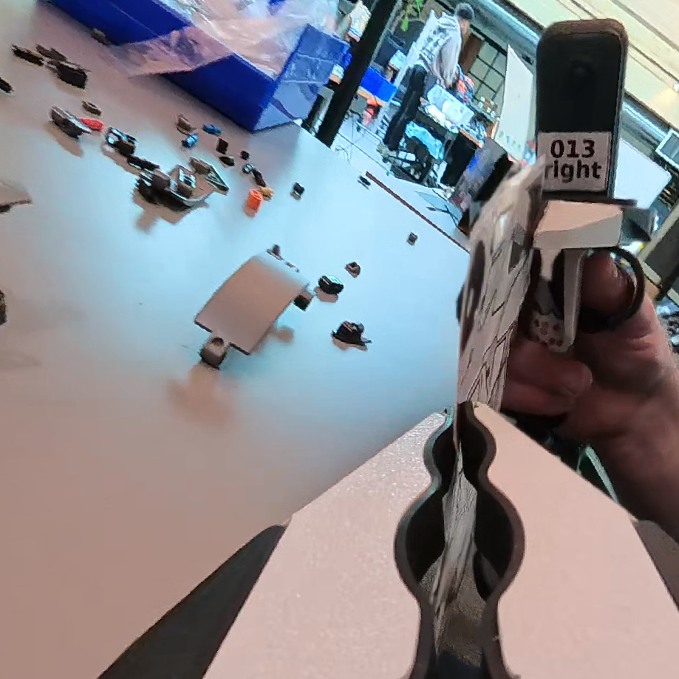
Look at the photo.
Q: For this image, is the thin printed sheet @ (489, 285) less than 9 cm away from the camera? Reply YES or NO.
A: NO
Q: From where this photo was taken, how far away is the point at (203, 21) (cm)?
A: 64.3 cm
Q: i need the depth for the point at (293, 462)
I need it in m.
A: 0.216 m
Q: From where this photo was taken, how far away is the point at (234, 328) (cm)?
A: 24.9 cm
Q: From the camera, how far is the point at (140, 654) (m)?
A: 0.073 m
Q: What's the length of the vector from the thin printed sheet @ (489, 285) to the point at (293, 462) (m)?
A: 0.101 m
